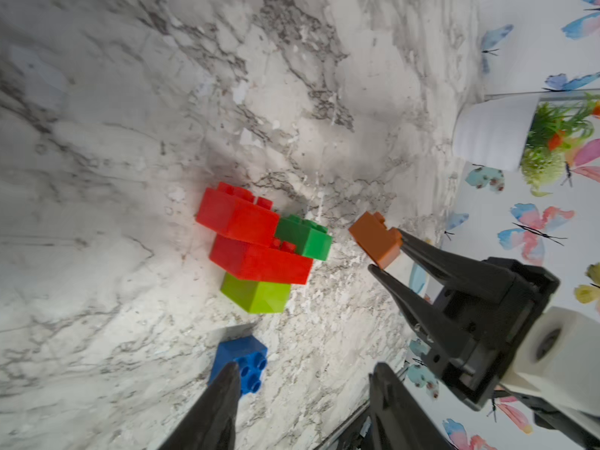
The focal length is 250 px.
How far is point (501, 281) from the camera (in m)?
0.15
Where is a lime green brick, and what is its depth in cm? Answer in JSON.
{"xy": [262, 297], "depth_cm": 15.6}
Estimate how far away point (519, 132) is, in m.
0.42
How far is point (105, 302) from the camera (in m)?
0.12
